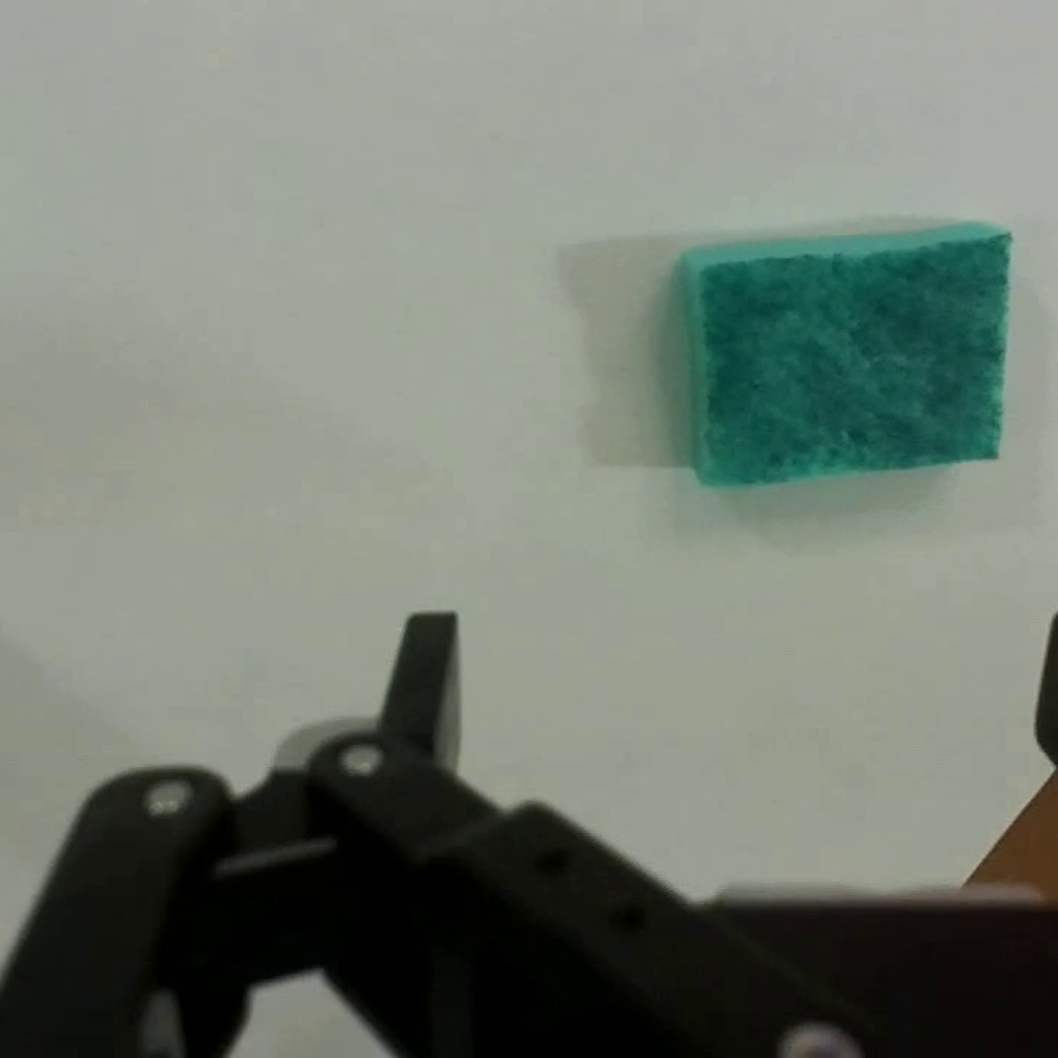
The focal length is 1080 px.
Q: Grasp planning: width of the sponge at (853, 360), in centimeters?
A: Approximately 8 centimeters.
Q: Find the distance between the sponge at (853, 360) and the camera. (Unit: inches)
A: Approximately 11 inches.
